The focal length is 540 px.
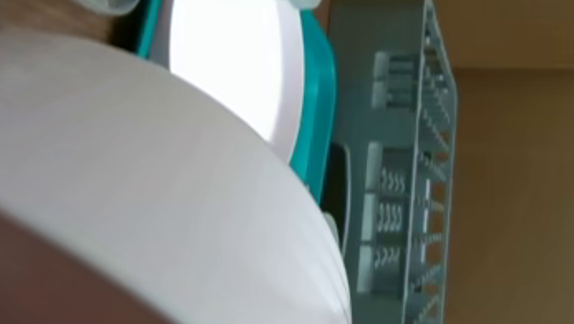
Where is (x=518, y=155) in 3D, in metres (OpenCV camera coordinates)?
(0.479, -0.014, 1.068)

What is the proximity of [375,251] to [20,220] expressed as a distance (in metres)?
0.509

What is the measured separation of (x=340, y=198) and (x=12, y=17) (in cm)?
38.9

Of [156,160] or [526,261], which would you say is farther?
[526,261]

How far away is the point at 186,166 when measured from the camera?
0.237 feet

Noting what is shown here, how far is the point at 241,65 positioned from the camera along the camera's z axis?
0.380 m

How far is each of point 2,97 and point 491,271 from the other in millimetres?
1114

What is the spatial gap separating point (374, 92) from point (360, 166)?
8.0 centimetres

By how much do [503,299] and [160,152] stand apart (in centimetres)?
110.8

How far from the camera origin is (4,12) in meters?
0.214

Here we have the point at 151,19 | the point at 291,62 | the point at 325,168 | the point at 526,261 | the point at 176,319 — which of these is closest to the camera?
the point at 176,319

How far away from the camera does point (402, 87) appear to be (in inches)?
21.76

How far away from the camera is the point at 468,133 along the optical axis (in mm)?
1113

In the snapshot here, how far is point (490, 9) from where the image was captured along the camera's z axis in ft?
2.805

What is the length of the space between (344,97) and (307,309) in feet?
1.667

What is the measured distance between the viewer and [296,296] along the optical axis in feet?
0.238

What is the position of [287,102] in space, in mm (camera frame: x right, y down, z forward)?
(2, -48, 433)

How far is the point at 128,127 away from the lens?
0.234ft

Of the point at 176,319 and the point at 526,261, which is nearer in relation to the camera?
the point at 176,319

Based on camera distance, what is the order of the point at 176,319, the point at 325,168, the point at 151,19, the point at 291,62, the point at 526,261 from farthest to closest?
the point at 526,261
the point at 325,168
the point at 291,62
the point at 151,19
the point at 176,319

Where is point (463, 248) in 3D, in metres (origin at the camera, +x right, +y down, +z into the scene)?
(0.368, 0.179, 1.086)

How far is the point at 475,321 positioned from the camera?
3.473 ft

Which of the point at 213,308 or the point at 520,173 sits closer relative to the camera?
the point at 213,308
